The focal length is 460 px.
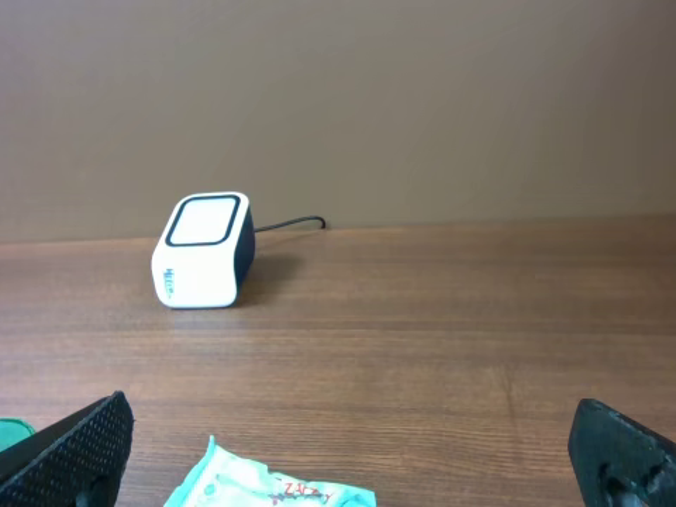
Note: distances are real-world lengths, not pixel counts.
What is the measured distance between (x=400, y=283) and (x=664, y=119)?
1.239 ft

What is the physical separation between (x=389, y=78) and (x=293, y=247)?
9.54 inches

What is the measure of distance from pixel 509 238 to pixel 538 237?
3.5 cm

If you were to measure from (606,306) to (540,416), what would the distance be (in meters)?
0.165

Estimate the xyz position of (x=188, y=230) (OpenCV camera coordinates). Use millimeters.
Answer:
(-163, -25, 502)

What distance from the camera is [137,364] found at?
1.374ft

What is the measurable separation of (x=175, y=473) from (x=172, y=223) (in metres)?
0.287

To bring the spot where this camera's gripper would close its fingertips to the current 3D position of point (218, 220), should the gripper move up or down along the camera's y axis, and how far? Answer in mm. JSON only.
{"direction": "up", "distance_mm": 71}

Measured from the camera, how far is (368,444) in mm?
309

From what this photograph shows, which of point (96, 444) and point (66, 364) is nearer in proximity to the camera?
point (96, 444)

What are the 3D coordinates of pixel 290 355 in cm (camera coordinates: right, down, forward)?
(-4.1, 9.0, 40.5)

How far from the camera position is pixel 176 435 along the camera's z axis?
0.335 meters

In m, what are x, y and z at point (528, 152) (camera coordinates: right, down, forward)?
(0.241, -0.127, 0.569)

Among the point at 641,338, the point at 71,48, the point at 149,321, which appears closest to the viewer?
the point at 641,338

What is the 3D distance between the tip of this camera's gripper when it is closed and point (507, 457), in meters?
0.240

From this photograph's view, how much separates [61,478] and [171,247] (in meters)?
0.433

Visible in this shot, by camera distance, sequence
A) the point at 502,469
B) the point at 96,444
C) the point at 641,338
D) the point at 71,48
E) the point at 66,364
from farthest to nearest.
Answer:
the point at 71,48 → the point at 66,364 → the point at 641,338 → the point at 502,469 → the point at 96,444

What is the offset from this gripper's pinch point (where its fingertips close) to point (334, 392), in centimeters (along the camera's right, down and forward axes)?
(-0.5, 7.4, 26.4)

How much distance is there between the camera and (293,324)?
1.467 ft

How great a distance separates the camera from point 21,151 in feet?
2.138

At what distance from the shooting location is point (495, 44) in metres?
0.517

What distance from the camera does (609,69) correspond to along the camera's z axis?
1.687 ft

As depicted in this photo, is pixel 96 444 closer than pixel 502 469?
Yes

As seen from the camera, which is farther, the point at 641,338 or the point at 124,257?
the point at 124,257

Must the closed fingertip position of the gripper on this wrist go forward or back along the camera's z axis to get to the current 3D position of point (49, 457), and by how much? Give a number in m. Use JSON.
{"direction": "back", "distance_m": 0.024}

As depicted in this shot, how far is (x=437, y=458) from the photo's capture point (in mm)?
294

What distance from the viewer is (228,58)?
0.561m
